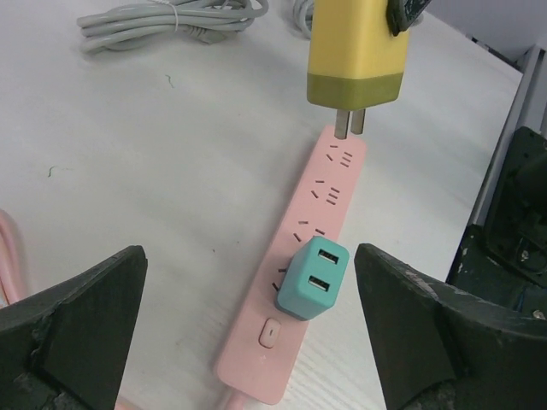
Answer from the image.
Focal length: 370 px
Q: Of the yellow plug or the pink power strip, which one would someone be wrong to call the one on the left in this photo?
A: the yellow plug
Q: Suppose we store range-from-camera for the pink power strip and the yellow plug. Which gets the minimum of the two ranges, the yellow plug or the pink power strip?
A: the yellow plug
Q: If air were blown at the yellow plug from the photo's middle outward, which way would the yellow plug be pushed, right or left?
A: right
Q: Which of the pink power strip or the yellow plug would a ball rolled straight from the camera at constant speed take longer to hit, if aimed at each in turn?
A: the pink power strip
